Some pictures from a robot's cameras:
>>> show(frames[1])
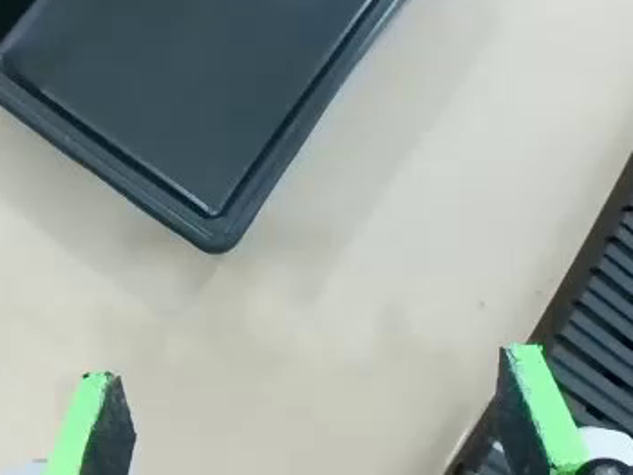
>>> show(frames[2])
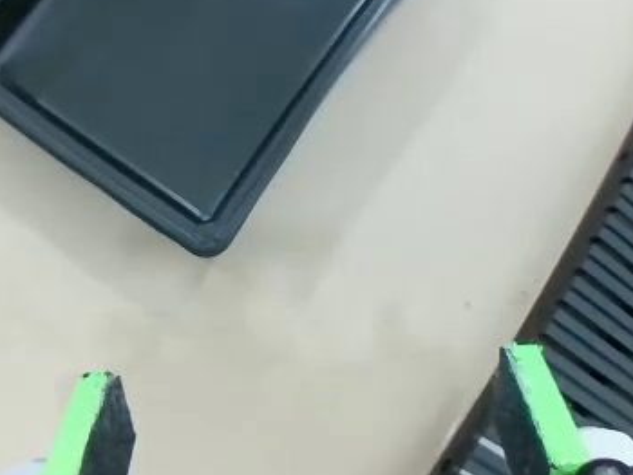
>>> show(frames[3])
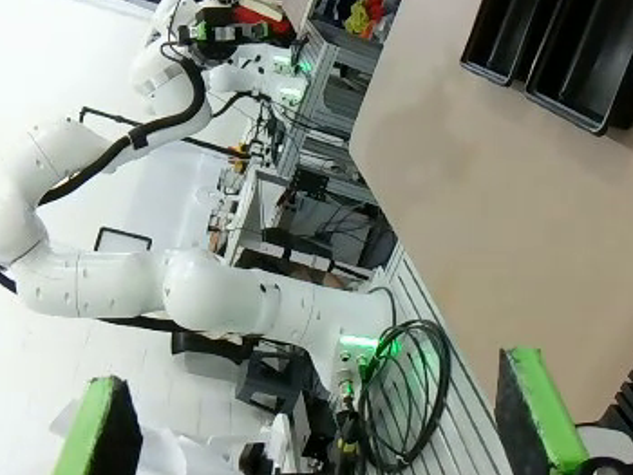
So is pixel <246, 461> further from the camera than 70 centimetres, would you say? yes
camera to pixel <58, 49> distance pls 399.2 centimetres
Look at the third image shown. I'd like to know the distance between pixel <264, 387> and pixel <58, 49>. 254.7 centimetres
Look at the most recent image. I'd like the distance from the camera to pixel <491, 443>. 74.2 centimetres
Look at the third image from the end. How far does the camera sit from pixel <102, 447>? 11.7 centimetres
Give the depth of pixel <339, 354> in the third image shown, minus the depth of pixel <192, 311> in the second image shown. 83.2 centimetres
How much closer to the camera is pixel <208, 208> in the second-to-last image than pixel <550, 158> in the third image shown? 27.1 centimetres
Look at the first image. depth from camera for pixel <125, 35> 24.4 centimetres
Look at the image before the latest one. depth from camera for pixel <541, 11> 28.6 centimetres
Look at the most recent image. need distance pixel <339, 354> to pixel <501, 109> 57.5 centimetres
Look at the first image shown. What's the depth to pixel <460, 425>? 25.5 centimetres
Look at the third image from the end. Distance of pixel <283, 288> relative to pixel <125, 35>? 11.8 centimetres
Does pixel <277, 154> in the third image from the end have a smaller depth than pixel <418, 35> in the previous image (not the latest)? yes
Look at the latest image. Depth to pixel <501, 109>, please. 63.4 centimetres
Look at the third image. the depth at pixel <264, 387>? 380.7 centimetres
